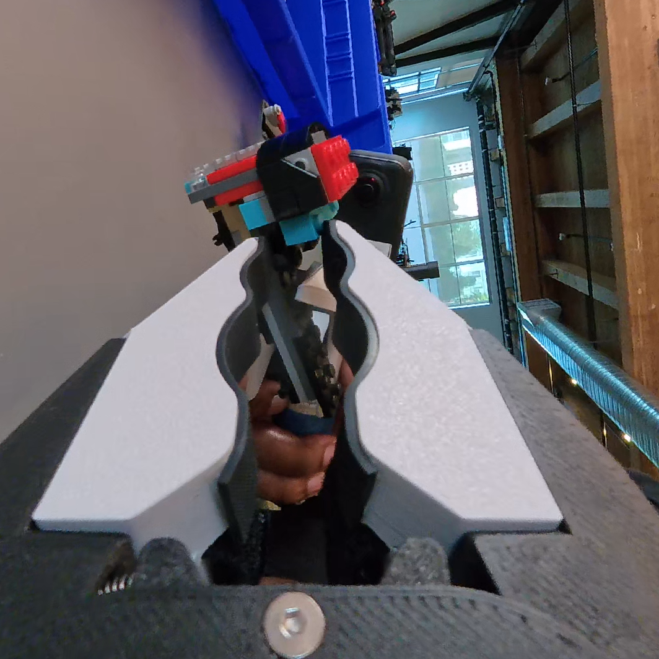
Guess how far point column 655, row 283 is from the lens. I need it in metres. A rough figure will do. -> about 4.59 m
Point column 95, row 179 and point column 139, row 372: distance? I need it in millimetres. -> about 138 mm
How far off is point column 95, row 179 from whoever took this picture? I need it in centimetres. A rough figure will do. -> about 19 cm
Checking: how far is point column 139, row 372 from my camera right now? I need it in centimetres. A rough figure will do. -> about 8 cm
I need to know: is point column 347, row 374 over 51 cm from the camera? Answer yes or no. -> no
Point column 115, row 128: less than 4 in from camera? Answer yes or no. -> no
